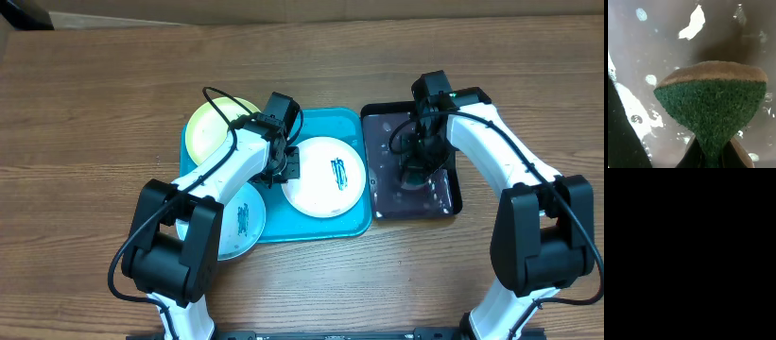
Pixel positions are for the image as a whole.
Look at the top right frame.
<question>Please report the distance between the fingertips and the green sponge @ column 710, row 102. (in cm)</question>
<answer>3.7</answer>
